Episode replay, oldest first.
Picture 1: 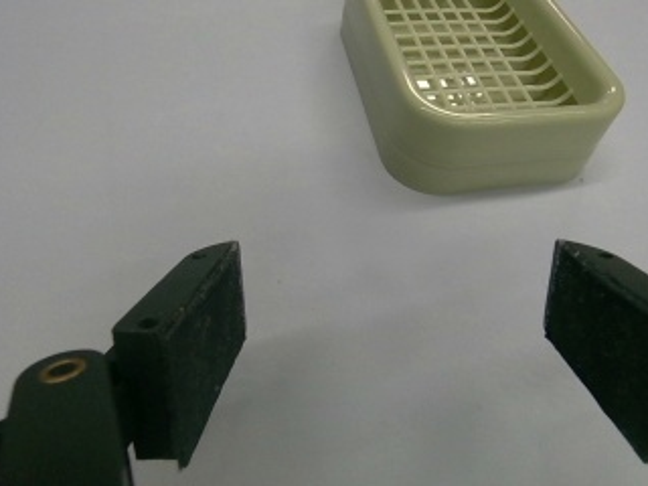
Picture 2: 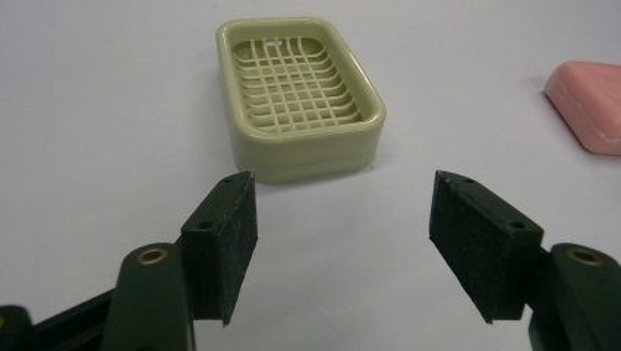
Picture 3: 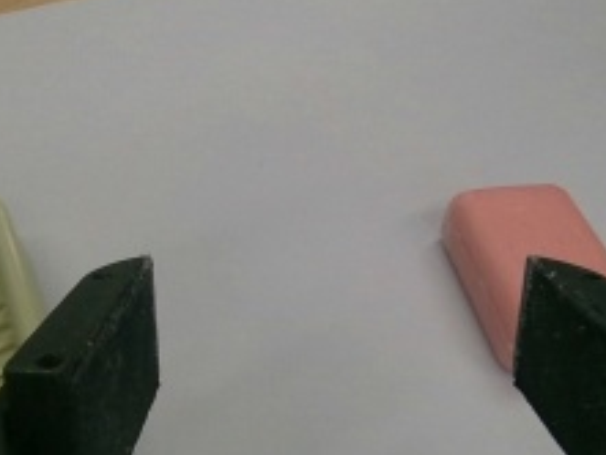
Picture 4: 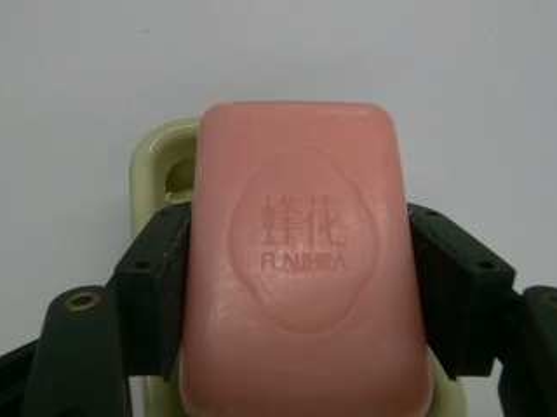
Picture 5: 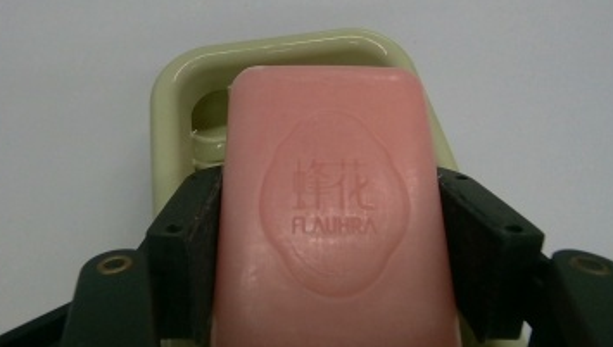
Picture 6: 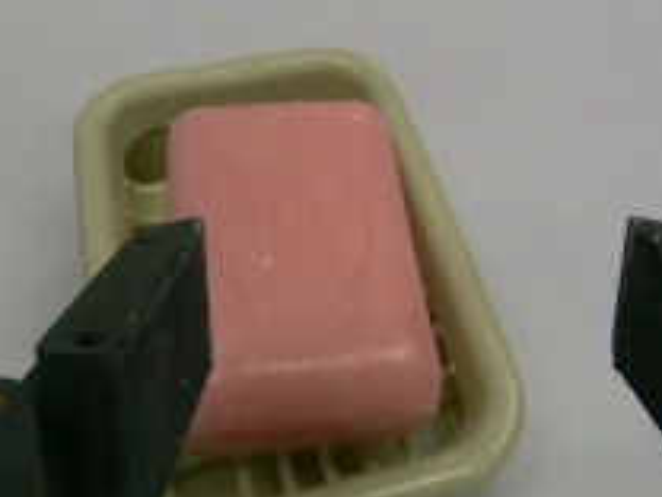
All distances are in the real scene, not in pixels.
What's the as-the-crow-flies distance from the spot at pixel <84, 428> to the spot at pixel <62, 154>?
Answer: approximately 6.2 inches
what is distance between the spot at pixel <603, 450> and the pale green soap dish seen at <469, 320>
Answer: approximately 2.0 inches
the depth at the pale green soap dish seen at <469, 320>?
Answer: approximately 6.0 inches
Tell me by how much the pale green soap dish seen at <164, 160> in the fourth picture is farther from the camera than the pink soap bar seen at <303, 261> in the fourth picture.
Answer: approximately 2.5 inches
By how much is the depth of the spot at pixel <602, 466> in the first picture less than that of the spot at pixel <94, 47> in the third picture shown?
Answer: 9.3 inches
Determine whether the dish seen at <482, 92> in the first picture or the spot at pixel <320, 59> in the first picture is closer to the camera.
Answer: the dish seen at <482, 92> in the first picture
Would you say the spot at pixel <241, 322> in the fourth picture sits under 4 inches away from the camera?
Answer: yes
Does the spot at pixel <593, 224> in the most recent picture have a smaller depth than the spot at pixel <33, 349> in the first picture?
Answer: no
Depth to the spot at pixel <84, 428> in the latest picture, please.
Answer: approximately 2.7 inches
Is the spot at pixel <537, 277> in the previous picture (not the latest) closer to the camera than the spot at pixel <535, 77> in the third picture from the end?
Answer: yes
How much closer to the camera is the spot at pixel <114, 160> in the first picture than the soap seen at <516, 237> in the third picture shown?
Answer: 2.7 inches
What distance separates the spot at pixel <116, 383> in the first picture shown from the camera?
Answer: approximately 2.6 inches
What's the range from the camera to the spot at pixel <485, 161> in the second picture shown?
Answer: approximately 8.1 inches
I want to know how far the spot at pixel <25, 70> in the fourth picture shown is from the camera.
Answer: approximately 7.2 inches
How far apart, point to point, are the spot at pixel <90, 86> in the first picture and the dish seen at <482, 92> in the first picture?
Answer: approximately 6.3 inches
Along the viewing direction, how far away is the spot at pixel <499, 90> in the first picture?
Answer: approximately 6.8 inches
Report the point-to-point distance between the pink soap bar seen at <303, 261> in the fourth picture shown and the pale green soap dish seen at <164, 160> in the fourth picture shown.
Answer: approximately 3.2 inches
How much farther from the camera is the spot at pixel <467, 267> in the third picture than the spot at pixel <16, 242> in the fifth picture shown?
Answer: 4.6 inches
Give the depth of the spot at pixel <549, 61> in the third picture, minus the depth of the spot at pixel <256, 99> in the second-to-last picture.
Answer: 11.9 inches
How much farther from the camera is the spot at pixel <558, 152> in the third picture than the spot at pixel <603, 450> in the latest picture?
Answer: 6.0 inches
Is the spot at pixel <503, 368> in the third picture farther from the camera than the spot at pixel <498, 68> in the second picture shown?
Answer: no
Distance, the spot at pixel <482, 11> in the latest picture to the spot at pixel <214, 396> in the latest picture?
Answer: approximately 7.1 inches
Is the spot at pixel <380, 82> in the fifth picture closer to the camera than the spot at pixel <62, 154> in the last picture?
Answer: yes
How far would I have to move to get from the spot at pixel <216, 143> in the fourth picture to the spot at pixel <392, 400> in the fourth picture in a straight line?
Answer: approximately 2.4 inches
